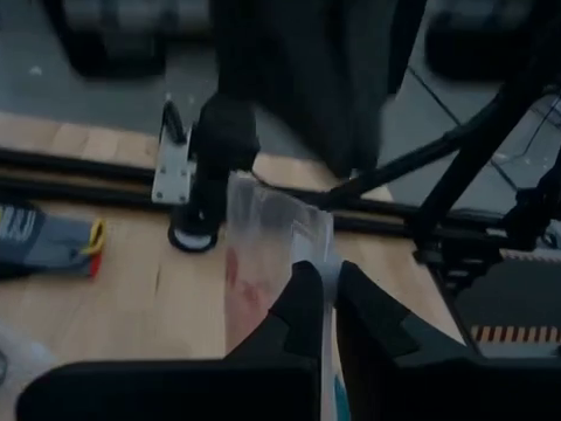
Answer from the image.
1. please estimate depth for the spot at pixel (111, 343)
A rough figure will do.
Roughly 39 cm.
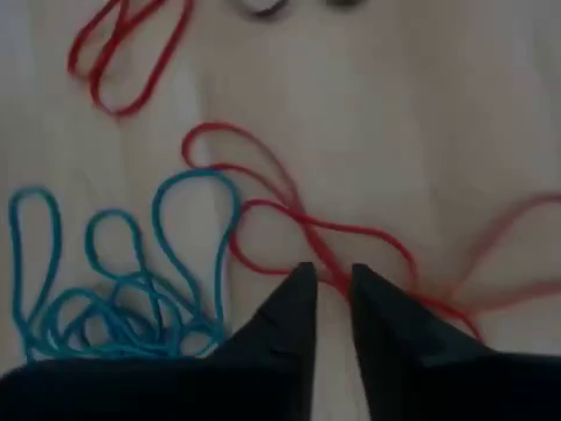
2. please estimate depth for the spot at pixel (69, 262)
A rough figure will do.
Roughly 19 cm.
